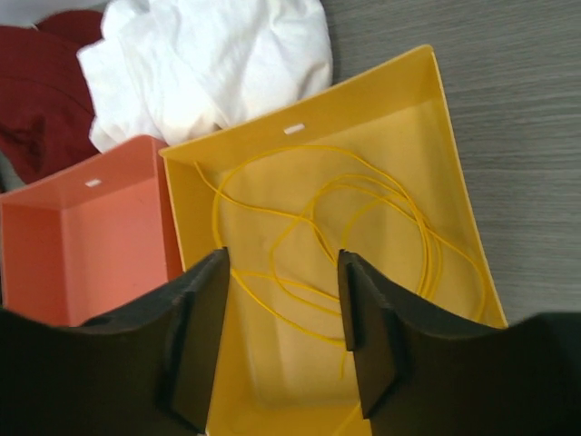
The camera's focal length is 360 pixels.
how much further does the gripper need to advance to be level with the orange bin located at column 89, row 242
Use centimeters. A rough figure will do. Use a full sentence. Projected onto the approach axis, the distance from the fingertips to the orange bin located at column 89, row 242 comes to 12 centimeters.
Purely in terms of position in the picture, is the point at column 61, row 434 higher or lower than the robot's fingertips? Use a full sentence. In the picture, the point at column 61, row 434 appears lower than the robot's fingertips.
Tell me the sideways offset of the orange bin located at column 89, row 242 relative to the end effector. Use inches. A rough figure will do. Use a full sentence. Compared with the fingertips, the orange bin located at column 89, row 242 sits off to the side by 8 inches left.
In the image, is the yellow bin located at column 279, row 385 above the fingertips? No.
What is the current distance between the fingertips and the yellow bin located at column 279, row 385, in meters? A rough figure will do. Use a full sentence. The distance from the fingertips to the yellow bin located at column 279, row 385 is 0.16 meters.
